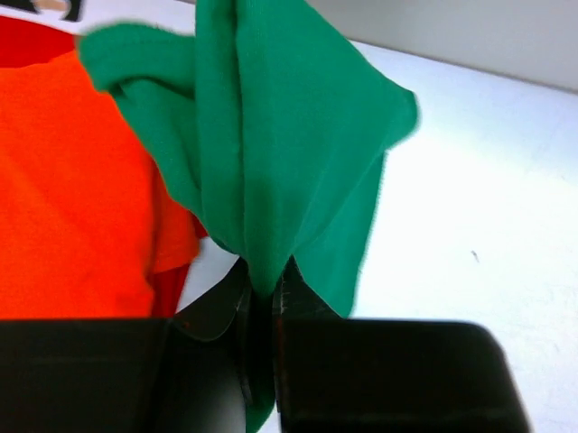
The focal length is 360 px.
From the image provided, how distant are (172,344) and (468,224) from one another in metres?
0.343

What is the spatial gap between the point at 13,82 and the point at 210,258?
0.194 m

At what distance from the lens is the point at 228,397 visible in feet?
0.211

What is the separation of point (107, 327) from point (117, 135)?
9.71 inches

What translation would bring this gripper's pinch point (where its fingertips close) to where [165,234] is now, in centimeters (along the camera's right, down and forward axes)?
(-8.4, -0.5, 12.3)

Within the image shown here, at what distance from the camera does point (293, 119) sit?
0.123 metres

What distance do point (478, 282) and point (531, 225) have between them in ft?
0.243

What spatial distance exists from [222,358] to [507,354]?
14.75 inches

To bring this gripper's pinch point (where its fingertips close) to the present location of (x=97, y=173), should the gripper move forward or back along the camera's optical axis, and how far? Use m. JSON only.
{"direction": "forward", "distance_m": 0.101}

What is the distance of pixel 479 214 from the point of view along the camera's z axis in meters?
0.329

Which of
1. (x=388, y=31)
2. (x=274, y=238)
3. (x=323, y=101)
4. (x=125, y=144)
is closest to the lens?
(x=274, y=238)

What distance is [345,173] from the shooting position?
0.146m

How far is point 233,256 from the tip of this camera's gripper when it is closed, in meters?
0.175

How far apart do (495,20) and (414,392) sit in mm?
334

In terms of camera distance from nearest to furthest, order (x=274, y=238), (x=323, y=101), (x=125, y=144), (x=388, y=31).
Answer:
1. (x=274, y=238)
2. (x=323, y=101)
3. (x=125, y=144)
4. (x=388, y=31)

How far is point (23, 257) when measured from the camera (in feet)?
0.813

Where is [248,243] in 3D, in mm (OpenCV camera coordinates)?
(-10, 7, 111)

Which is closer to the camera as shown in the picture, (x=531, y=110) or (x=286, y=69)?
(x=286, y=69)

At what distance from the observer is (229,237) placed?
0.115 meters

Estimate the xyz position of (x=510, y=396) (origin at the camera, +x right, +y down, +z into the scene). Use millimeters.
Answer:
(20, 15, 30)

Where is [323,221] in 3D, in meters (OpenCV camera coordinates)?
(0.017, 0.001, 0.145)

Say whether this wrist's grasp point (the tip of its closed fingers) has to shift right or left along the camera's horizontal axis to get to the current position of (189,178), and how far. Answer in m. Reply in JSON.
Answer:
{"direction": "left", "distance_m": 0.030}

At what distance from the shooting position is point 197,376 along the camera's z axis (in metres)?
0.052

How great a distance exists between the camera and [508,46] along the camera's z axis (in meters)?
0.302

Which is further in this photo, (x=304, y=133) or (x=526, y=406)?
(x=526, y=406)

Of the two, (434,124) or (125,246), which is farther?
(434,124)

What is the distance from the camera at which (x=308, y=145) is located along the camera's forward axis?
0.419 ft
